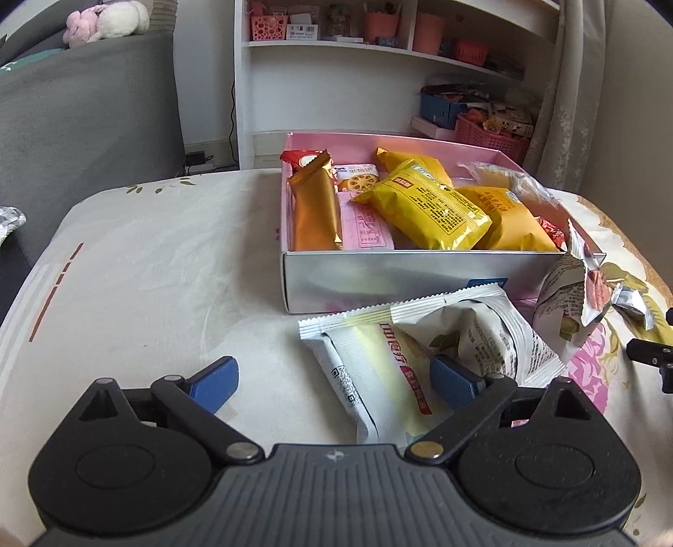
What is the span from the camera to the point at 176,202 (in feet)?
0.876

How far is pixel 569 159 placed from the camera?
2.190ft

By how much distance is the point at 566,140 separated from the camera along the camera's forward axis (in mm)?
616

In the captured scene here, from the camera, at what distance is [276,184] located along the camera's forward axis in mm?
296

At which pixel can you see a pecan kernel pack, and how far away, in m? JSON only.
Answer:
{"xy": [568, 295], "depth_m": 0.144}

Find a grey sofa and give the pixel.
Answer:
(84, 118)

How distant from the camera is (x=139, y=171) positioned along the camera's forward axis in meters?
0.603

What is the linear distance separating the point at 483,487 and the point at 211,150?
3.858 feet

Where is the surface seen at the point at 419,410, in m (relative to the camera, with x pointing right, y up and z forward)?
(0.040, -0.058, 0.135)

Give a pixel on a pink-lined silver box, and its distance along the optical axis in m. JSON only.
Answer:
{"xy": [379, 278], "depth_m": 0.169}

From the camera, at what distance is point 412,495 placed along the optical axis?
0.047 m

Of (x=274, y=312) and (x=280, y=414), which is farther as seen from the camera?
(x=274, y=312)

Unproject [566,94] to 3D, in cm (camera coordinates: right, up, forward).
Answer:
(62.0, 51.1, 54.0)

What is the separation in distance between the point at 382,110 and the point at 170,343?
3.878 feet

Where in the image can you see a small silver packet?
[631, 301]

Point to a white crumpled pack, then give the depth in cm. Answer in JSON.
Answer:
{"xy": [484, 333], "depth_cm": 13.0}

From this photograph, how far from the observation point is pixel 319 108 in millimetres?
1029

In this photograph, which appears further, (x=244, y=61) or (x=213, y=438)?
(x=244, y=61)

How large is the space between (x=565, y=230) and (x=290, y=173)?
9.76 inches

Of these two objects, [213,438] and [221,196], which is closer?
[213,438]

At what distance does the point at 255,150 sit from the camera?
108.8cm

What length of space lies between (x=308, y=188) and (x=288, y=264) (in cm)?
8.0
